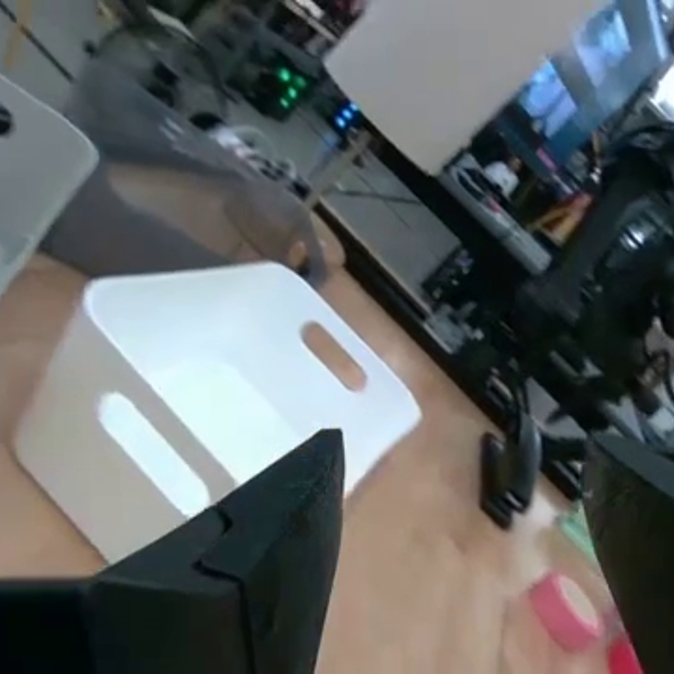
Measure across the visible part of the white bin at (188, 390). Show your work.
True span ≈ 20.1 cm
Edges: (17, 447), (363, 343)
Span in the image = sqrt((363 - 17)^2 + (447 - 343)^2) = 361 px
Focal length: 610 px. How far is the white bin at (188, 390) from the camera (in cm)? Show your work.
Distance = focal length * true span / span in the image = 610 * 20.1 / 361 = 34.0 cm
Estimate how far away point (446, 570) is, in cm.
44.0
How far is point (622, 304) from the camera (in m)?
0.599
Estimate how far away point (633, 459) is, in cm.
9.0
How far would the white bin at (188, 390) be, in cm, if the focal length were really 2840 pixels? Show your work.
Distance = focal length * true span / span in the image = 2840 * 20.1 / 361 = 158.1 cm
